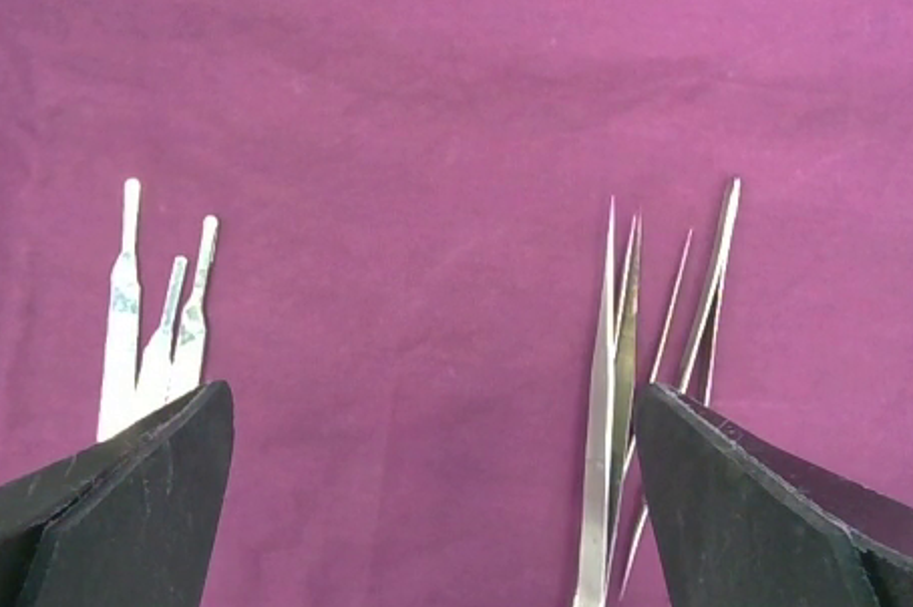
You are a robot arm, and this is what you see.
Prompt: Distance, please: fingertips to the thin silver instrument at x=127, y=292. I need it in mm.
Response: About 140 millimeters

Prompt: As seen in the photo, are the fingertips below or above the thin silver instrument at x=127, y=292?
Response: Below

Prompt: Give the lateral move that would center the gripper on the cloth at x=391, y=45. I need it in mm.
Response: Left: 14 millimeters

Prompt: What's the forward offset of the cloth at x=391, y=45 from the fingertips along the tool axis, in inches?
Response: About 5.4 inches

